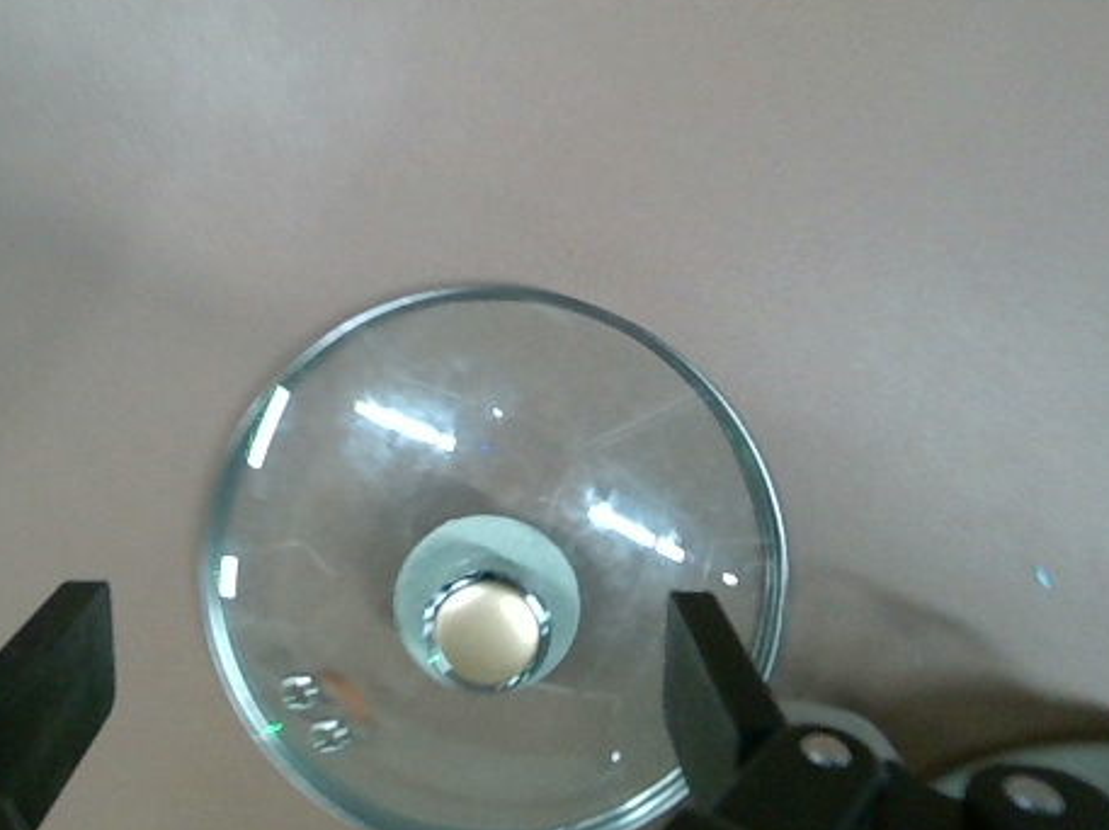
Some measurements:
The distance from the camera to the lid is 40 cm.
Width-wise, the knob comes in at 4 cm.
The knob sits 33 cm from the camera.
